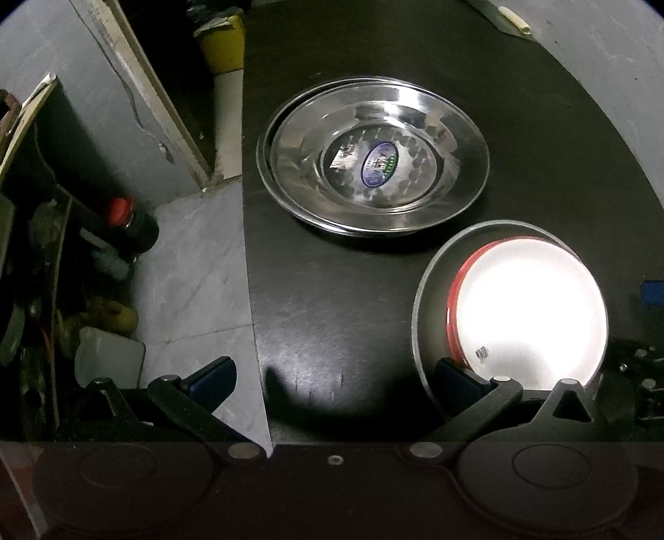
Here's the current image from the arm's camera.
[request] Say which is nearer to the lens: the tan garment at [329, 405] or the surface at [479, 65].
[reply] No tan garment in view
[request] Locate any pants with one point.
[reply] Pants not found
